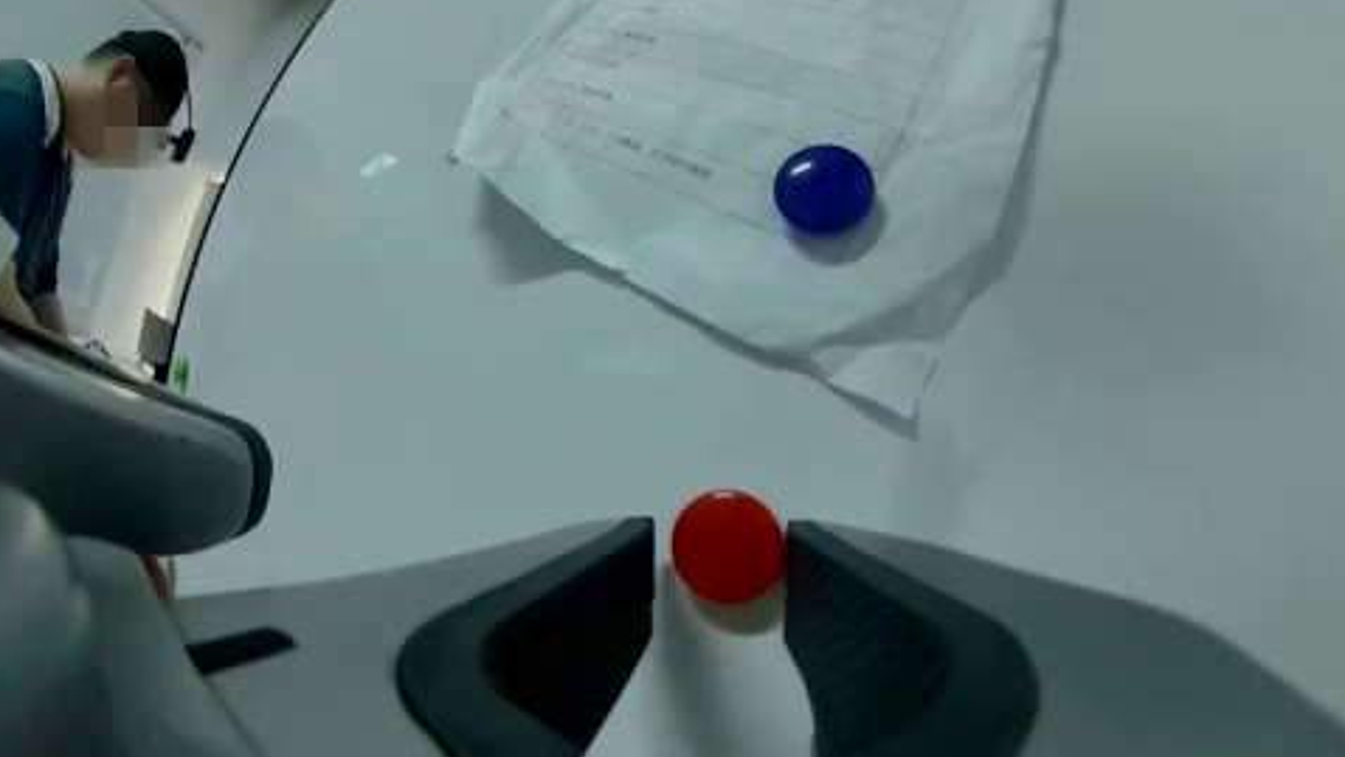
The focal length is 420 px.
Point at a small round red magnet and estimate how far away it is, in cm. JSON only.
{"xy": [730, 547], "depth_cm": 11.2}
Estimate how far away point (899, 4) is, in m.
0.13
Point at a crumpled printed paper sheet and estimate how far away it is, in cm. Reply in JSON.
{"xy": [741, 32], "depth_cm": 14.9}
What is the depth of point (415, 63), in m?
0.22
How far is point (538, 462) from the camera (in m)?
0.13
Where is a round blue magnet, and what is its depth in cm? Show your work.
Location: (825, 187)
Opposite edges: (775, 189), (873, 189)
Size in the image = 873 - 775 = 98 px
Physical size ≈ 2.8 cm
Depth = focal length × physical size / size in the image = 420 × 2.8 / 98 = 12.0 cm
